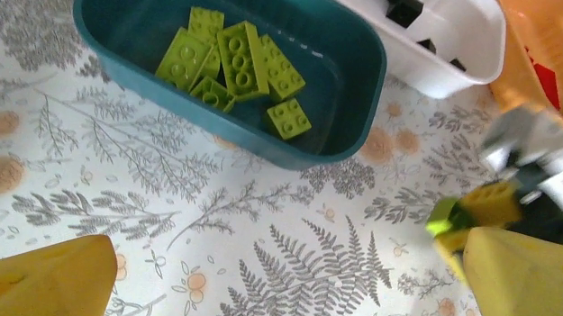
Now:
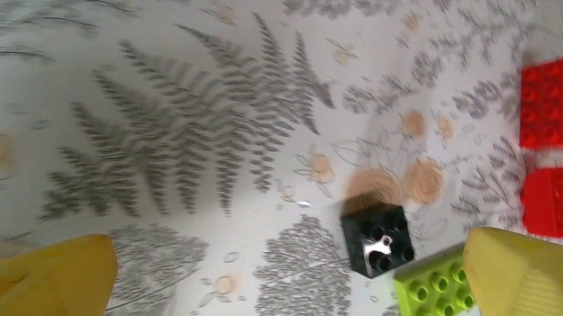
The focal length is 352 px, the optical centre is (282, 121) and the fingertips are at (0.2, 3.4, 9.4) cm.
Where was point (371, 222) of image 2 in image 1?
out of view
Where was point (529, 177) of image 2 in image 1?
out of view
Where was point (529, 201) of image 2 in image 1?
out of view
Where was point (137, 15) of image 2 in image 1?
[281, 210]
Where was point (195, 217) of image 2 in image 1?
out of view
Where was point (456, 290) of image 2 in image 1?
out of view
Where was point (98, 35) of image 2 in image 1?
[258, 220]
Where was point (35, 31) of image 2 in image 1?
[227, 214]
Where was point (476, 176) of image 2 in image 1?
out of view
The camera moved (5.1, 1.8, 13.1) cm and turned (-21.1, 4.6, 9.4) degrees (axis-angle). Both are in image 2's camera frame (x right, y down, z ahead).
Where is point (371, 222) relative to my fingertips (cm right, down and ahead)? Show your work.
Same point in image 1: out of view, so can't triangulate
Depth by eye ~ 18.8 cm
Right of the camera = (x - centre x) * depth / focal length = (371 - 282) * 18.8 / 352 = 4.8 cm
Down from the camera = (y - centre y) * depth / focal length = (222 - 121) * 18.8 / 352 = 5.4 cm
From the fingertips = (right, down, depth) - fingertips = (4.8, 5.4, 18.8) - (0.2, 3.4, 9.4) = (4.6, 2.0, 9.4) cm
Is that point where the fingertips would close? no
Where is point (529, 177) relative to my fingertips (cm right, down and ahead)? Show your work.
Same point in image 1: out of view, so can't triangulate
Depth by eye ~ 24.9 cm
Right of the camera ~ 17.7 cm
Down from the camera ~ 4.1 cm
From the fingertips = (right, down, depth) - fingertips = (17.7, 4.1, 24.9) - (0.2, 3.4, 9.4) = (17.5, 0.7, 15.5) cm
Is that point where the fingertips would close? no
